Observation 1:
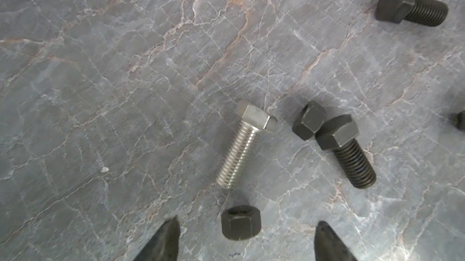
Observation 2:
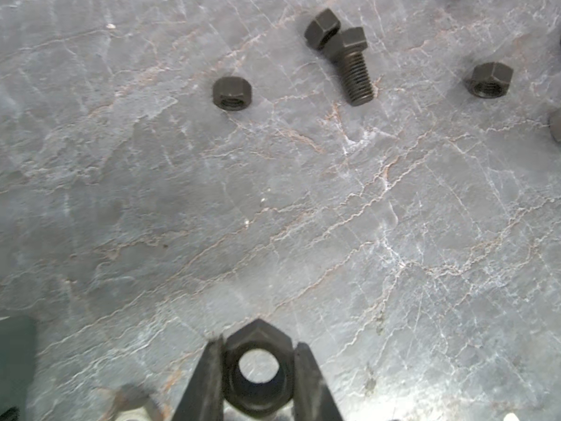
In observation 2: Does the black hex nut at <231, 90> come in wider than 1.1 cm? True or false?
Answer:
True
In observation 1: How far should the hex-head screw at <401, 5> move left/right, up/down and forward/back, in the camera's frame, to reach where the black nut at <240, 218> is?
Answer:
Left 10.1 cm, then down 11.8 cm, then back 1.7 cm
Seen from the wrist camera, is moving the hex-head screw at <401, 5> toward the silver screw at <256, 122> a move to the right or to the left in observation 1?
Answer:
Left
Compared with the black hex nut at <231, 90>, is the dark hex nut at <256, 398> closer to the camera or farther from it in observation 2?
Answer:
Closer
